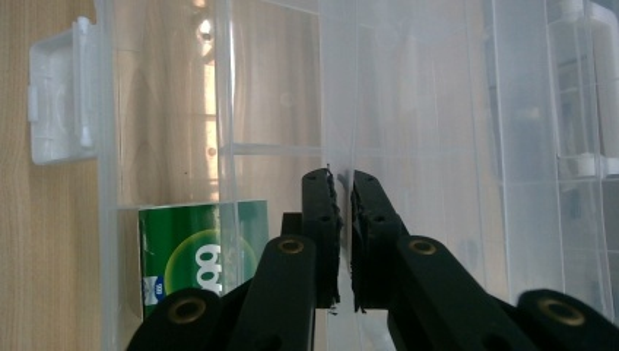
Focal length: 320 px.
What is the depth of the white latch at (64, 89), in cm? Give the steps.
Actual size ≈ 6.8 cm
Endpoints: (64, 32), (64, 160)
Size in pixels = 160 − 32 = 128 px
Distance = focal length × actual size / size in pixels = 320 × 6.8 / 128 = 17.0 cm
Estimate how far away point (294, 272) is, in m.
0.064
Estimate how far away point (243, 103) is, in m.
0.277
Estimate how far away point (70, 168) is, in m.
0.219
